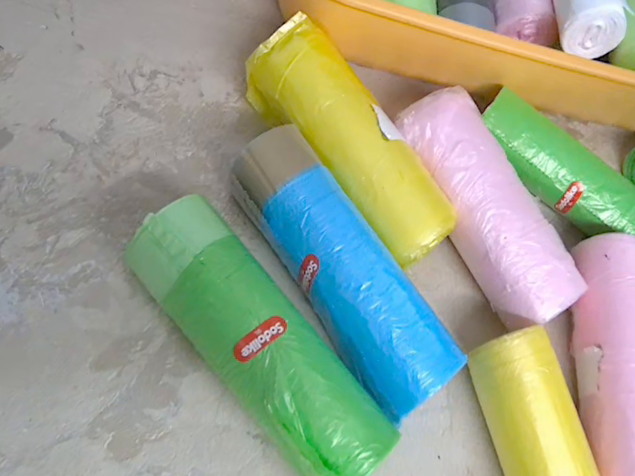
the blue roll at pixel (363, 301)_width (mm): 44
the bright green roll at pixel (256, 347) depth estimate (mm): 265
the blue roll at pixel (363, 301) maximum length (mm): 144
the blue roll at pixel (363, 301) distance from viewpoint (mm): 288
